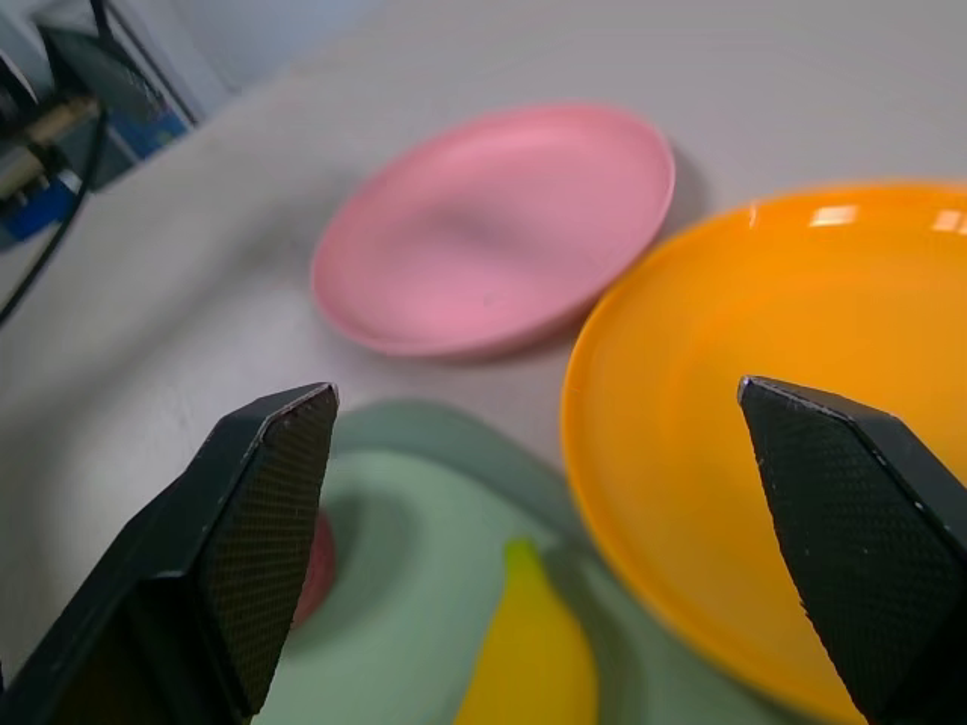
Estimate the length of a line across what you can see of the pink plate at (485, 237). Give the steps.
Real size ≈ 18.1 cm
Edge pixels: (328, 316), (669, 146)
Apparent size = √((669 - 328)² + (316 - 146)²) = 381 px
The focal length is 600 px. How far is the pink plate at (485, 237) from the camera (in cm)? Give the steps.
Depth = focal length · real size / apparent size = 600 · 18.1 / 381 = 28.5 cm
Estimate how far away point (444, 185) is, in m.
0.355
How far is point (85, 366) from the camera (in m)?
0.372
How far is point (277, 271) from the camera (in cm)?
36.5
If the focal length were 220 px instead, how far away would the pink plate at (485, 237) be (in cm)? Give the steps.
Depth = focal length · real size / apparent size = 220 · 18.1 / 381 = 10.5 cm
